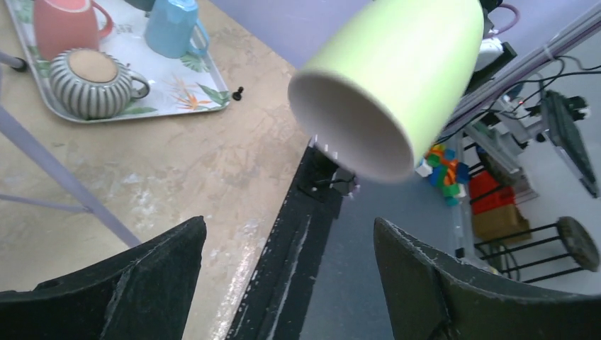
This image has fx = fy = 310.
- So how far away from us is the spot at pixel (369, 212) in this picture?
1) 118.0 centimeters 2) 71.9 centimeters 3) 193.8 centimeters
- 2) 71.9 centimeters
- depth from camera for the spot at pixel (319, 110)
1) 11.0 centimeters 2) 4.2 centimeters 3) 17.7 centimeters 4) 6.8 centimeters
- 3) 17.7 centimeters
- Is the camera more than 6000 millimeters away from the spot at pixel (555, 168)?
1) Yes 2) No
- 2) No
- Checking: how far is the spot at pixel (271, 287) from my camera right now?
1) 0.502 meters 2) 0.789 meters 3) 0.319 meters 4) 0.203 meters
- 1) 0.502 meters
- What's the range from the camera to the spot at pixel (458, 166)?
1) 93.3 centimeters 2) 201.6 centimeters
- 1) 93.3 centimeters
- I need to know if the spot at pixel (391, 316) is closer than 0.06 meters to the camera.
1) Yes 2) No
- 2) No
